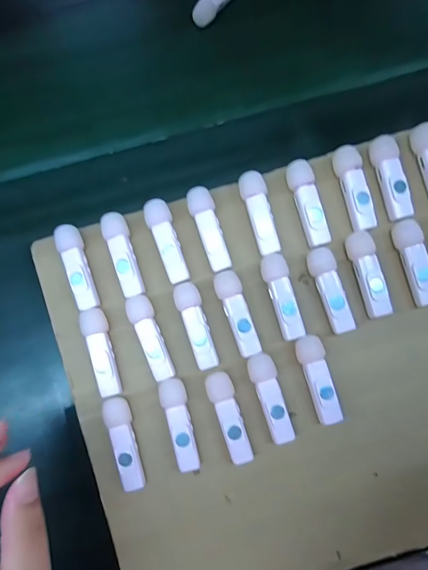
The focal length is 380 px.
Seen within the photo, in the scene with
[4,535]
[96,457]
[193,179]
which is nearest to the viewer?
[4,535]

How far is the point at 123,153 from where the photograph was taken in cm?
37.3

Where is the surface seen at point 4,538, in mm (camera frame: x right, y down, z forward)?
(-99, 119, 163)

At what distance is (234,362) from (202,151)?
210mm

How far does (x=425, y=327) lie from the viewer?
30.9 centimetres

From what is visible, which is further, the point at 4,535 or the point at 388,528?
the point at 388,528

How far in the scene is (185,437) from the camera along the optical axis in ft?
0.850

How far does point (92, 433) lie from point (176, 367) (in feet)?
0.260

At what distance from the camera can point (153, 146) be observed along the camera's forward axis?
1.239 ft

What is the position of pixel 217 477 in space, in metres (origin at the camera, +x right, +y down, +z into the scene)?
(0.002, 0.141, 0.271)

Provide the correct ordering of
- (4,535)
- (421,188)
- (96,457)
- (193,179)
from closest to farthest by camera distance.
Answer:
(4,535) → (96,457) → (421,188) → (193,179)

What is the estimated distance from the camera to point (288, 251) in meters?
0.312

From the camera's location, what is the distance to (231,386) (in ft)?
0.890

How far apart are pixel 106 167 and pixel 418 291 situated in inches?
11.32

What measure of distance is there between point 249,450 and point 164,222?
17.6 cm

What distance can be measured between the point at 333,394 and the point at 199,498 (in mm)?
122

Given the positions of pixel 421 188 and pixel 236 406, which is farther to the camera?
pixel 421 188

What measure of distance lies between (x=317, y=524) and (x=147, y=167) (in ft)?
1.092

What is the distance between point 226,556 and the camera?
0.258 m

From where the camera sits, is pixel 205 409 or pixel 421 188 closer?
pixel 205 409

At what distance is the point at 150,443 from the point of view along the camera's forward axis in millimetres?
272

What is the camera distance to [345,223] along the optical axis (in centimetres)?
31.3

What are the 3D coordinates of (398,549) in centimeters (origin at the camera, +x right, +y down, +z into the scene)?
(13.1, 18.9, 27.1)
